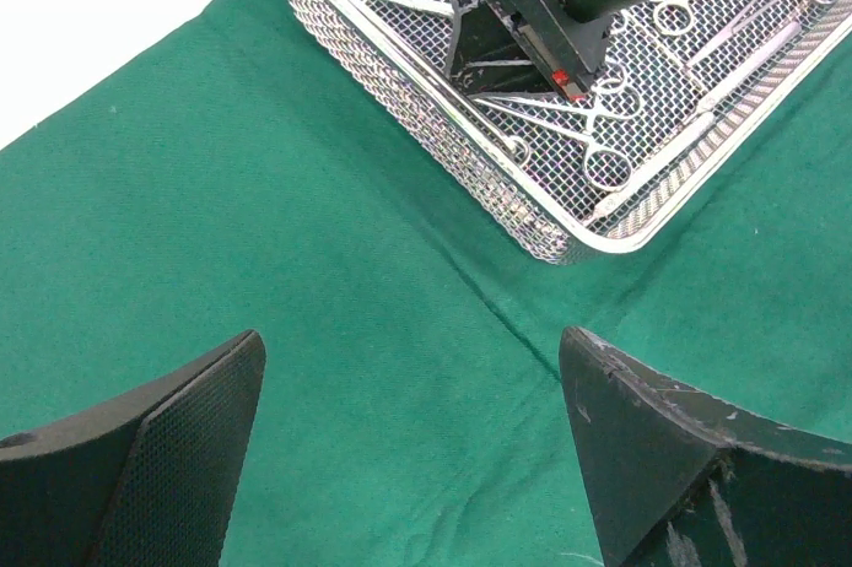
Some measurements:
Prompt: Relative to the hand, does the green cloth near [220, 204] fall on the left or right? Reply in plain English.
Response: For alignment with the green cloth, the direction of travel is left.

Prompt: Determine if the end effector, advanced 9 inches along its pointing direction, would still be short of the green cloth. Answer yes or no.
Response: no

Prompt: Which way should I jog the tool to line it up with the instrument near [748, 17], left or right? Reply in plain English.
Response: From the hand's current position, the instrument near [748, 17] is to the right.

